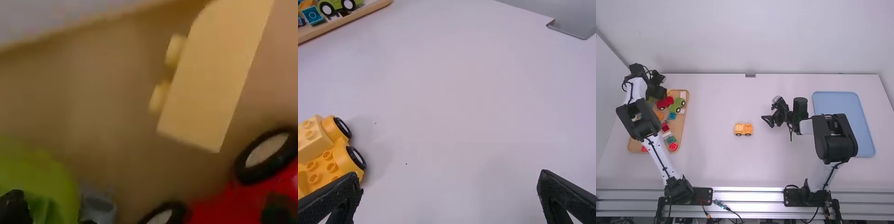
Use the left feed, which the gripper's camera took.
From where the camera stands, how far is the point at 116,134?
0.456 feet

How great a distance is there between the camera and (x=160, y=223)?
0.127 meters

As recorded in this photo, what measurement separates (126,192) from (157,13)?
0.238ft

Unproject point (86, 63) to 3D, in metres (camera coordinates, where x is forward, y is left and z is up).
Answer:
(0.135, 0.025, 0.020)

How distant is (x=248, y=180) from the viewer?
11.8cm

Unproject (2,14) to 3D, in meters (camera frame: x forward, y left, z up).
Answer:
(0.140, 0.062, 0.041)

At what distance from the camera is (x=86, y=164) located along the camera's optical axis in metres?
0.143

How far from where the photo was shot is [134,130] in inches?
5.41

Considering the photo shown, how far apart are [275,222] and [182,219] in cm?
4.3

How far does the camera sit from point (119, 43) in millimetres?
132

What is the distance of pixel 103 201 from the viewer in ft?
0.454

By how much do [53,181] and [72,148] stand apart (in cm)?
2.4

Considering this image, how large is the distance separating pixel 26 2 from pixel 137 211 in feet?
0.320

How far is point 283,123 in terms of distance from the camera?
0.128m

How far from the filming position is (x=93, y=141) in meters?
0.141

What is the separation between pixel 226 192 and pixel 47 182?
2.48 inches

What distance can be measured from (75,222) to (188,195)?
4.5 cm

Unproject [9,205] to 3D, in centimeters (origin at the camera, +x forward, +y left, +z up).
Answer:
(8.3, 3.3, -2.2)
